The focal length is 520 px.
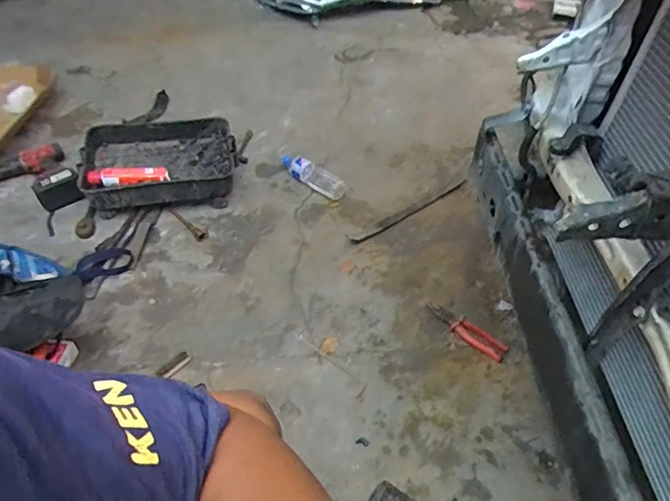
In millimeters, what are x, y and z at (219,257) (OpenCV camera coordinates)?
(-287, 19, 1281)

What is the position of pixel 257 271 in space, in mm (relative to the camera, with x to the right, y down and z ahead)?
(-188, 52, 1250)

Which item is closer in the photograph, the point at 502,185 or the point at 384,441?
the point at 502,185

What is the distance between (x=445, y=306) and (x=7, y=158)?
129.4cm

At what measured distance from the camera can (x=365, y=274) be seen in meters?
1.265

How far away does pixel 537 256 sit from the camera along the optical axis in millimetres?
763

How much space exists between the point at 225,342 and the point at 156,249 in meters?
0.342

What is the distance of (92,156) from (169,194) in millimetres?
268

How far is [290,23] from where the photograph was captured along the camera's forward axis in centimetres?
227.2

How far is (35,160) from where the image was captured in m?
1.480

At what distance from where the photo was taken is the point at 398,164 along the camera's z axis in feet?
4.990

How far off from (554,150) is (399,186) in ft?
2.264

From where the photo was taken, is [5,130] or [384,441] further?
[5,130]

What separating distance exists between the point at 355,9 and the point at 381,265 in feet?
4.718

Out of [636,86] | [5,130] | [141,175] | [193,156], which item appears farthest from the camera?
[5,130]

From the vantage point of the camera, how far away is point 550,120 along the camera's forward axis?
850 mm

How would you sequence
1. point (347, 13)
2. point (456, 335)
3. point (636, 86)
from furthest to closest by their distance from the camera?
1. point (347, 13)
2. point (456, 335)
3. point (636, 86)

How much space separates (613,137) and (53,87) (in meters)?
1.788

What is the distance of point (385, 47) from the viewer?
209.6 cm

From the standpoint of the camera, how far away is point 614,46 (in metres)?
0.750

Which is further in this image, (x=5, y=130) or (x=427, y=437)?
(x=5, y=130)

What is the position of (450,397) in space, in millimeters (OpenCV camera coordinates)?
(234, 298, 1047)

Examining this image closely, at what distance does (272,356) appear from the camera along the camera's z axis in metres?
1.094
